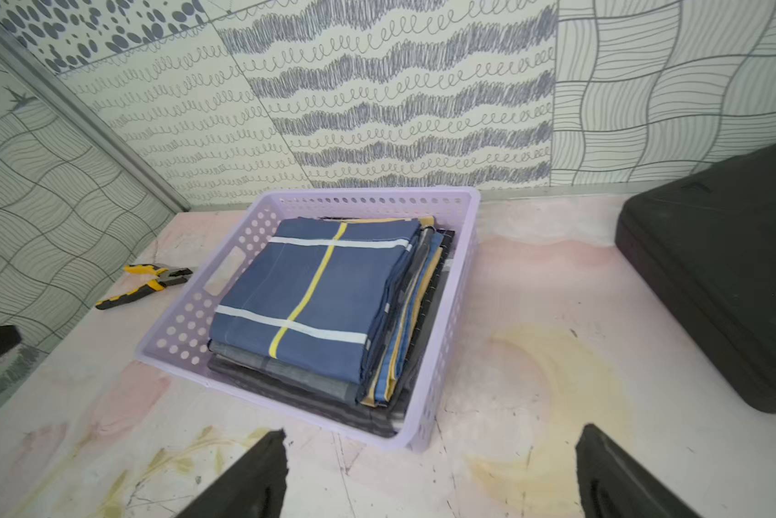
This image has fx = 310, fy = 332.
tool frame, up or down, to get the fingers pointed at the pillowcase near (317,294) For pointing at the pillowcase near (317,294), the required vertical shift in the tool frame is down.
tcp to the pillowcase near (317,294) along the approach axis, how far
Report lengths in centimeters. 23.4cm or so.
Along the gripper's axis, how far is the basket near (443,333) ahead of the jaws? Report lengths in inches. 5.5in from the fingertips.
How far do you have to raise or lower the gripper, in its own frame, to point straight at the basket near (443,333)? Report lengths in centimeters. The TCP, moving up or down in the end effector's frame to center on the basket near (443,333), needs to go 6.8cm down.
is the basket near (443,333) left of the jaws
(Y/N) N
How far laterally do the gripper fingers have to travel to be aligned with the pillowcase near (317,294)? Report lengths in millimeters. That's 127mm to the left.
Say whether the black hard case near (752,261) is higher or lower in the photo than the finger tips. The black hard case near (752,261) is higher in the photo.
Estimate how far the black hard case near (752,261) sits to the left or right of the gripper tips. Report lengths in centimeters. 26.4cm to the right to line up with the black hard case near (752,261).
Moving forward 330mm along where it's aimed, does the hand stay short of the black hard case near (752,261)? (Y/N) N
